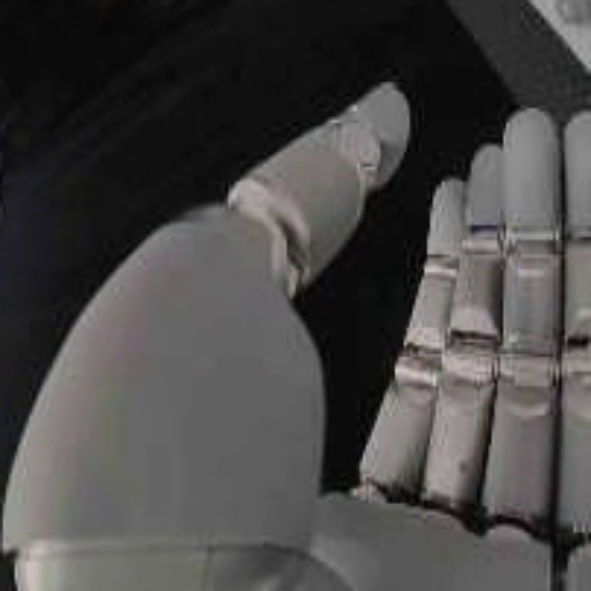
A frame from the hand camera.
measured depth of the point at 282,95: 1.075 meters.
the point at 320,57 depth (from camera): 1.093 meters.
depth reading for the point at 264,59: 1.146 meters.
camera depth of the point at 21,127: 1.252 meters.
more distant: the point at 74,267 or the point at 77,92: The point at 77,92.
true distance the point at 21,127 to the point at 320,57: 1.146 meters.
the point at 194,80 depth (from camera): 1.193 meters.
